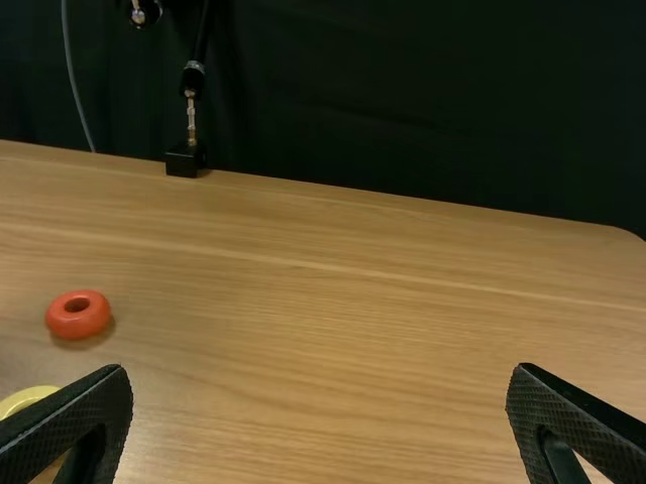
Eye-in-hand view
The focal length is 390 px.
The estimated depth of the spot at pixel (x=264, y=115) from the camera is 0.680 meters.
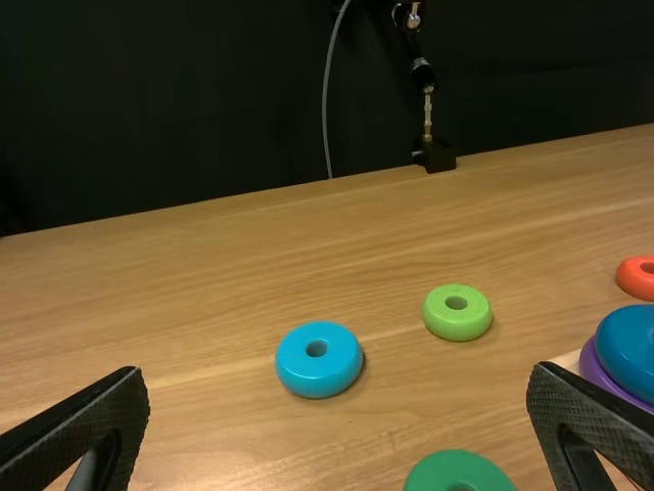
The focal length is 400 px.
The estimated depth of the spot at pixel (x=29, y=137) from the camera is 0.600 meters.
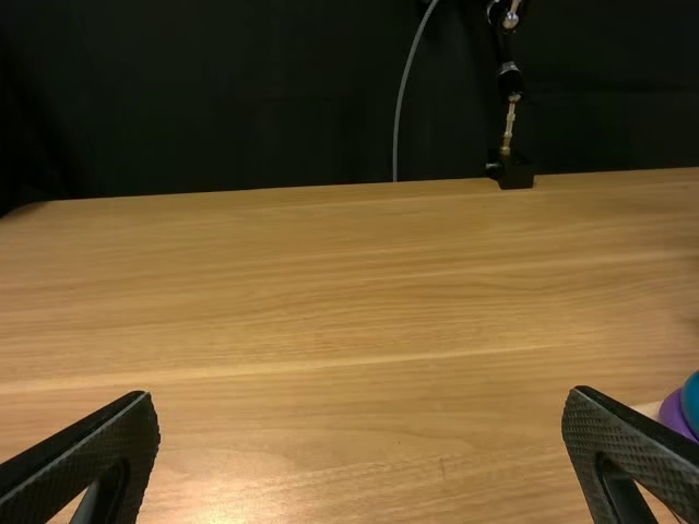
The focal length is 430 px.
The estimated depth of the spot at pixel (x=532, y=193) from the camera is 0.569 meters.
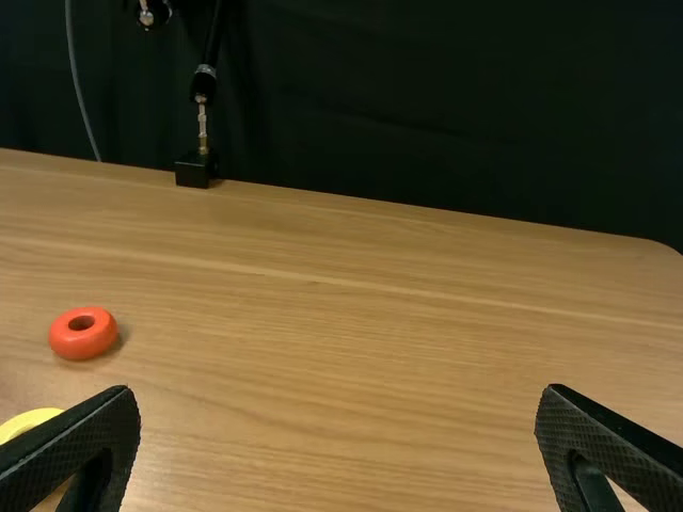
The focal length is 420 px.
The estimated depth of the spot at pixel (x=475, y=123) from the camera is 0.641 meters.
